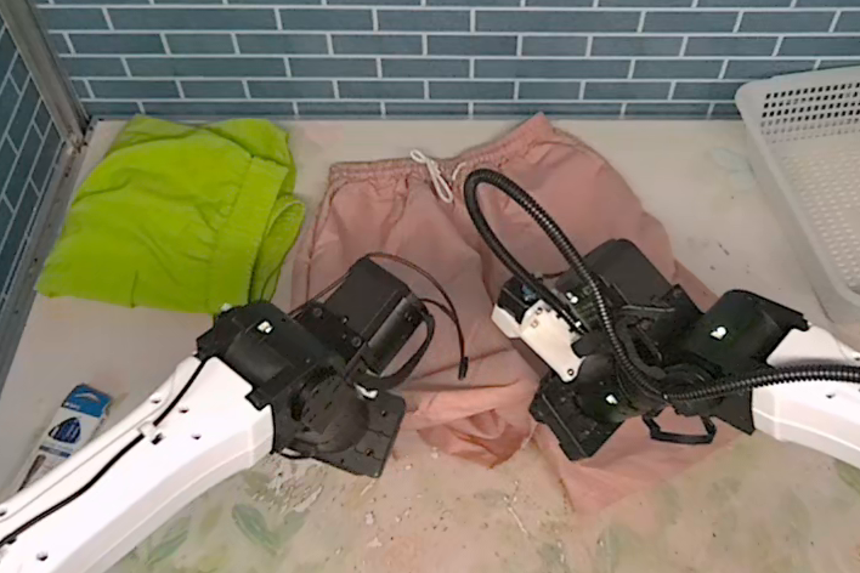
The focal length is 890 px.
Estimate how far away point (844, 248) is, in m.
1.115
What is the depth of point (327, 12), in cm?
114.6
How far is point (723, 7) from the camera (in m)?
1.143
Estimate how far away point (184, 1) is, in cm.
113.9
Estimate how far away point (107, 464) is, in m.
0.475
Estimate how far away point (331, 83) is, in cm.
124.8
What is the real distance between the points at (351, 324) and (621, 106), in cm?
77.0
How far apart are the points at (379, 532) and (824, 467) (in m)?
0.459
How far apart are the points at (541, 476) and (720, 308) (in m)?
0.385
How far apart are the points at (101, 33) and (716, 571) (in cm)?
97.5
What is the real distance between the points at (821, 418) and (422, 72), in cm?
80.6
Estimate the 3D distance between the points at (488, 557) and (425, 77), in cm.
64.3
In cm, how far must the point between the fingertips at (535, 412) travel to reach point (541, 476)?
13.4
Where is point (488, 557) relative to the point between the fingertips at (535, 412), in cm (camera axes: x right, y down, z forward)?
-4.0, 15.5, 5.7
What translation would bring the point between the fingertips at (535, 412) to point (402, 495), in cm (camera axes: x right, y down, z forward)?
-12.7, 10.8, 9.8
